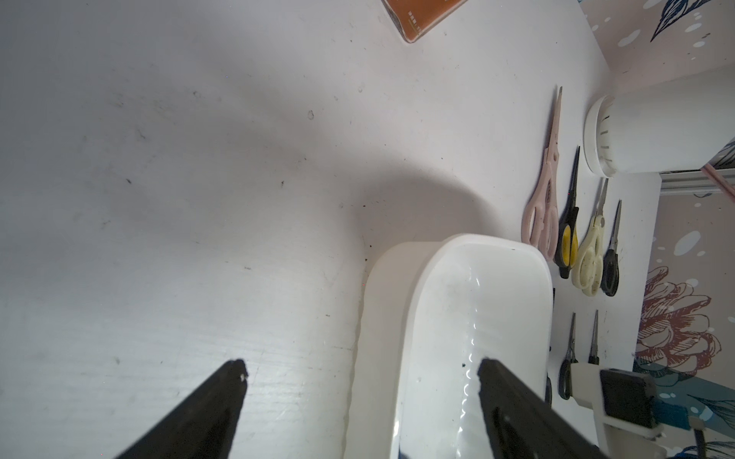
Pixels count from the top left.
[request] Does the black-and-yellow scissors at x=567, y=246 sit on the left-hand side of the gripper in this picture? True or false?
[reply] False
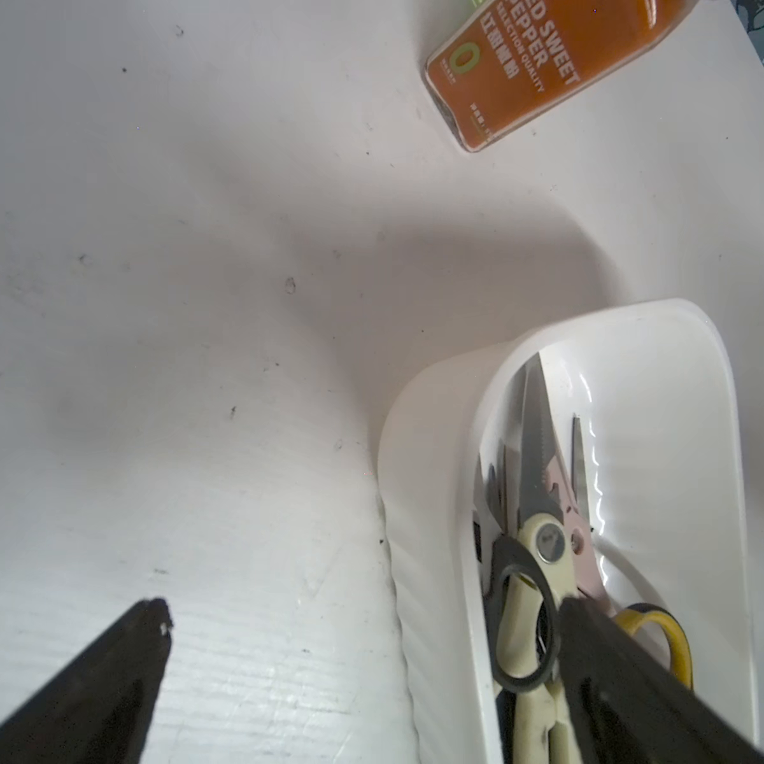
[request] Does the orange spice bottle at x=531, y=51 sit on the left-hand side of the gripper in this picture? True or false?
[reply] False
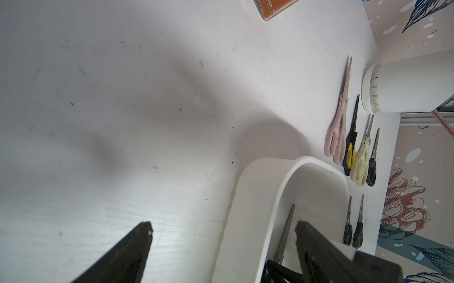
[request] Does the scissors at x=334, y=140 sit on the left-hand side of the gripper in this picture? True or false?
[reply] False
